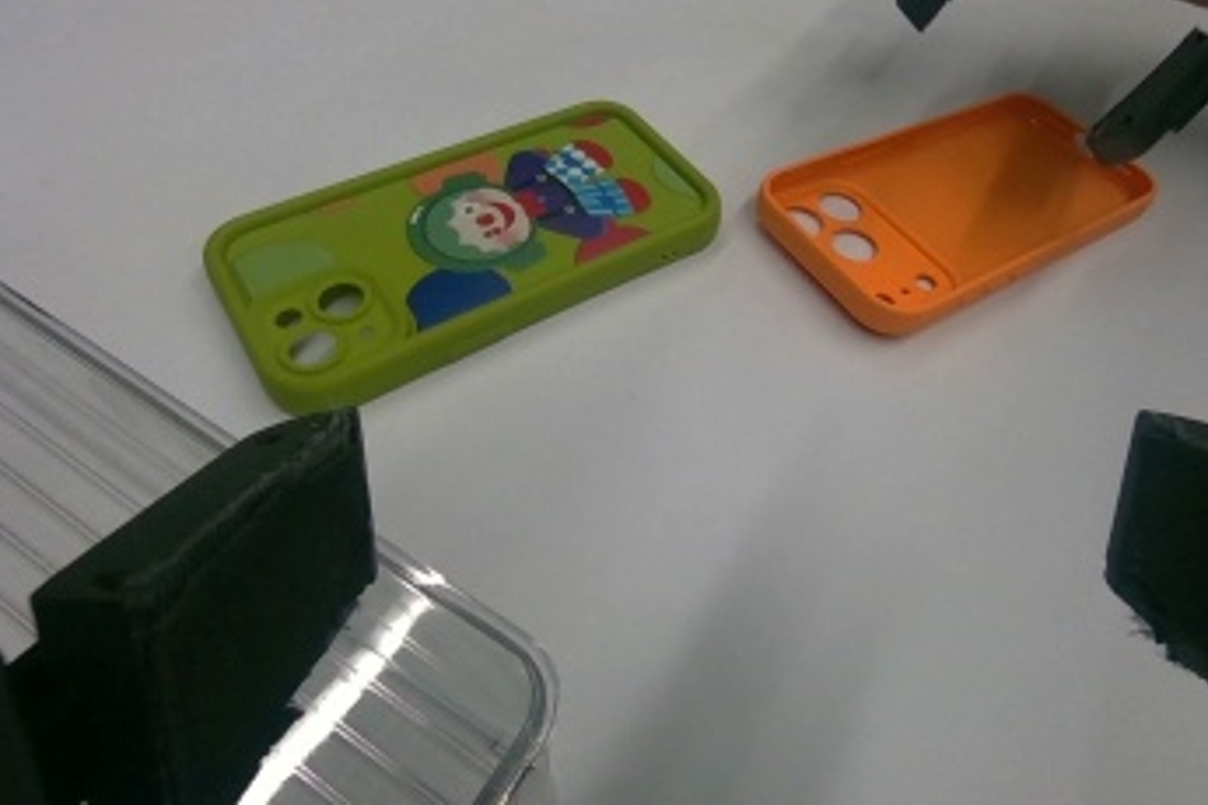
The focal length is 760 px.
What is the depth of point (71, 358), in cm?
20.7
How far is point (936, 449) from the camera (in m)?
0.219
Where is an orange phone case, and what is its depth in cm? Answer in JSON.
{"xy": [936, 208], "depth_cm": 28.1}
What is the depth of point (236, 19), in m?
0.315
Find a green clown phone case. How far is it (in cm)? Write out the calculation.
Pixel: (400, 267)
Edges: (240, 331), (695, 168)
Span in pixels = sqrt((695 - 240)^2 + (331 - 168)^2) = 483 px
Real span: about 15.0 cm
Depth = focal length * real span / span in pixels = 760 * 15.0 / 483 = 23.6 cm
